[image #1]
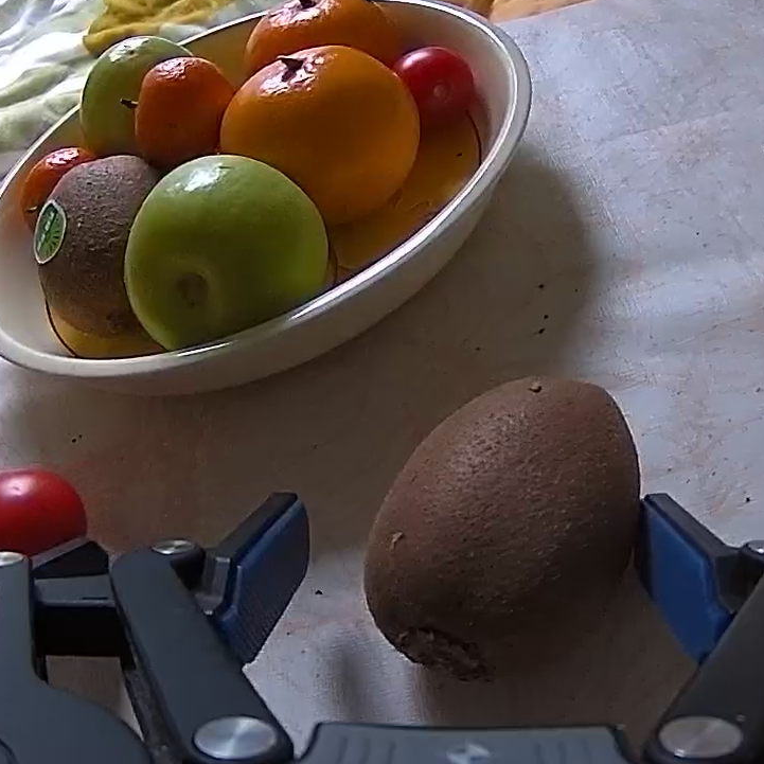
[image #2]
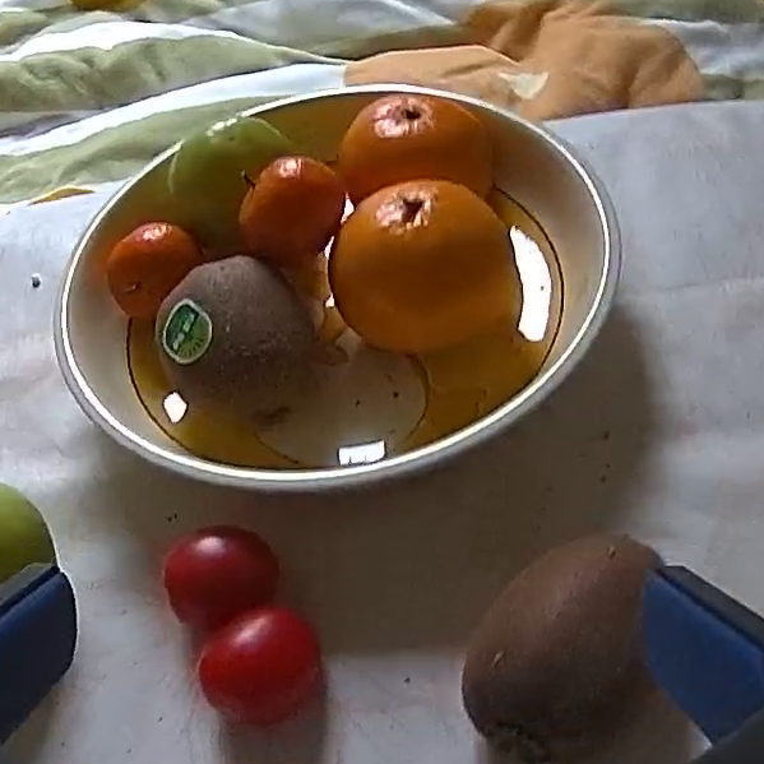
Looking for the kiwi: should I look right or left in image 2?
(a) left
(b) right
b
